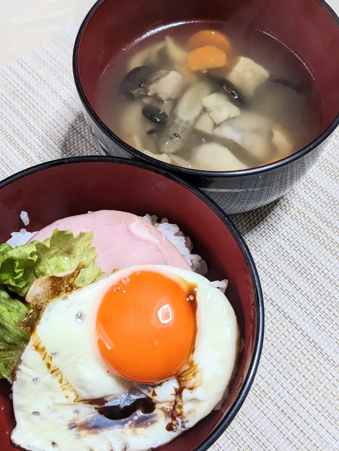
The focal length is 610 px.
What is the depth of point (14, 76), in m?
0.322
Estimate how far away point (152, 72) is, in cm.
30.8
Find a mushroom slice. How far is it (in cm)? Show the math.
Position in the image: (135, 81)
Opposite edges: (122, 95), (148, 66)
Size in pixels = sqrt((148 - 122)**2 + (95 - 66)**2) = 39 px
Physical size ~ 2.0 cm
Depth = focal length * physical size / size in pixels = 610 * 2.0 / 39 = 31.3 cm
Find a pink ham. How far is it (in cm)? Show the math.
Position in the image: (120, 239)
Opposite edges: (42, 229), (188, 265)
Size in pixels = sqrt((188 - 42)**2 + (265 - 229)**2) = 150 px
Physical size ~ 6.1 cm
Depth = focal length * physical size / size in pixels = 610 * 6.1 / 150 = 24.8 cm
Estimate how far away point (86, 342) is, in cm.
22.2
